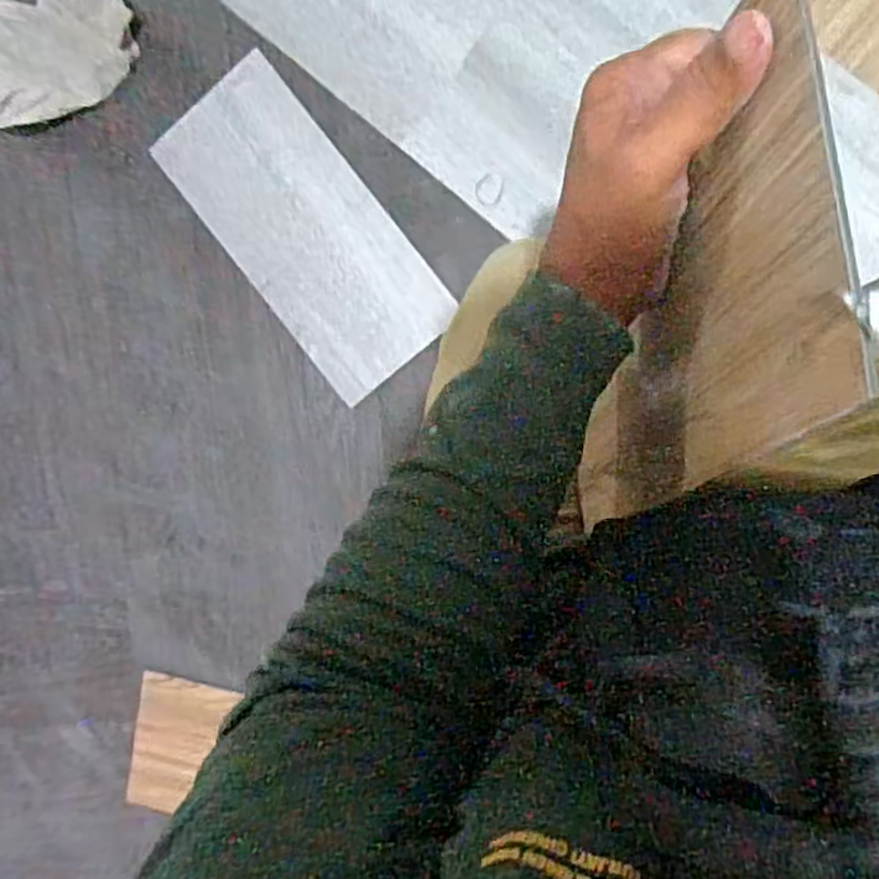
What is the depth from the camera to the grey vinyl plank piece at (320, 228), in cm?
76.9
